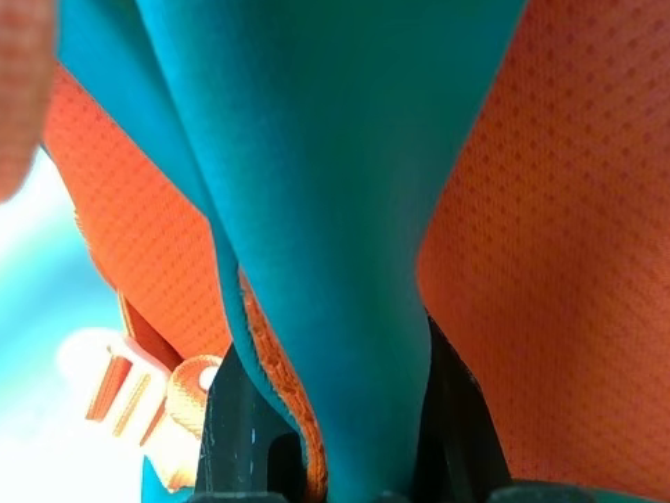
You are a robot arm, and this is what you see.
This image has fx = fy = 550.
[request] depth check: the point at (x=385, y=478) beyond the orange strap buckle located at (x=136, y=392)?
[reply] no
[request] Need the farther of the point at (x=544, y=341) and the point at (x=381, y=442) from the camera.
[reply] point at (x=544, y=341)
[request] the depth at the point at (x=479, y=413) in inches? Leave out the unit.
[reply] 3.3
